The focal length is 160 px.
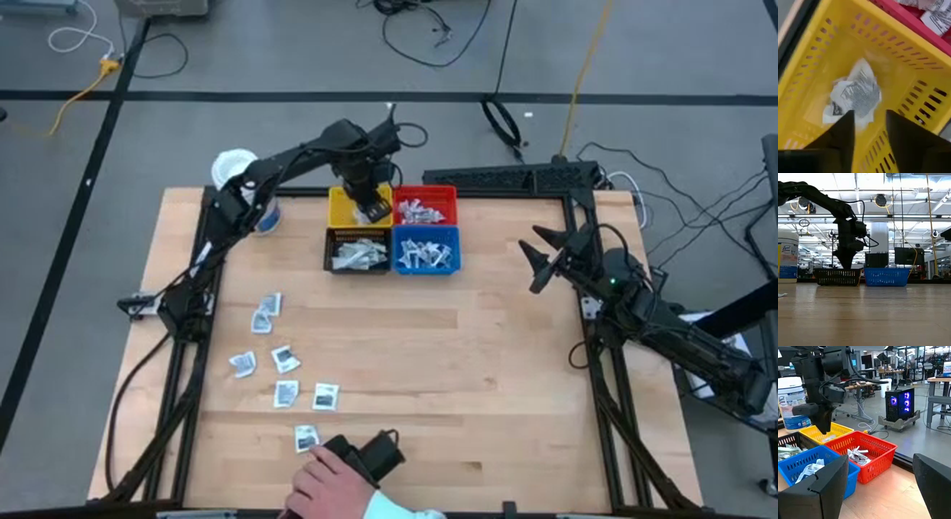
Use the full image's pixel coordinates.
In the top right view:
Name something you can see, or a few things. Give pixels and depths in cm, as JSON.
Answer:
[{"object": "yellow bin", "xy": [795, 82], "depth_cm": 10.9}]

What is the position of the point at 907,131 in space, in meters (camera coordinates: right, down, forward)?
(0.020, 0.021, 0.073)

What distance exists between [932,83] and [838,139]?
102 millimetres

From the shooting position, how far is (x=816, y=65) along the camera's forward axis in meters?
0.136

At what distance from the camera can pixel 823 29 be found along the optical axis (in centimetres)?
10.7

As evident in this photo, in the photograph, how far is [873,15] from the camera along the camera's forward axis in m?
0.096

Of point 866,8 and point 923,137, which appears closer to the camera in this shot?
point 923,137

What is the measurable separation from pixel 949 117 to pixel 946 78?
0.030 metres

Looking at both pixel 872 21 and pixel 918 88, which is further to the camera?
pixel 918 88

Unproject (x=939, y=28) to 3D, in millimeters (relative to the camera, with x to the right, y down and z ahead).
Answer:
(66, -52, 142)

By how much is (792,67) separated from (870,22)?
0.060 m

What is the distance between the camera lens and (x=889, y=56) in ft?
0.489

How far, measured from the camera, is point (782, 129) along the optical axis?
0.477 feet

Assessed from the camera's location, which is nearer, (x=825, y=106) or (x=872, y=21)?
(x=872, y=21)

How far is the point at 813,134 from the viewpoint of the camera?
0.163 metres

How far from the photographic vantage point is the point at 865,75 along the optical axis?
0.436 ft

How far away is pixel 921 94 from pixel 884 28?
0.230 feet

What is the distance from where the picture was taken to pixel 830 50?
141 mm
